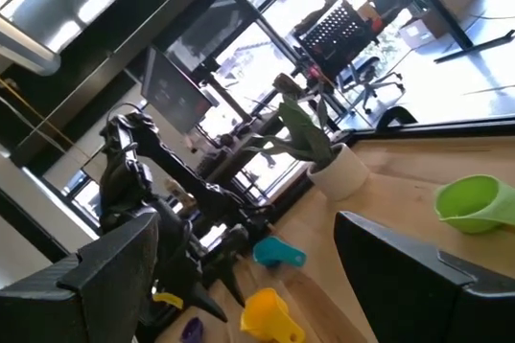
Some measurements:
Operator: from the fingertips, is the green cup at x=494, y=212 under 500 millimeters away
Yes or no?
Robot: Yes
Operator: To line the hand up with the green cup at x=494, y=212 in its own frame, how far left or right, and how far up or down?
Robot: Right by 256 millimeters, down by 87 millimeters
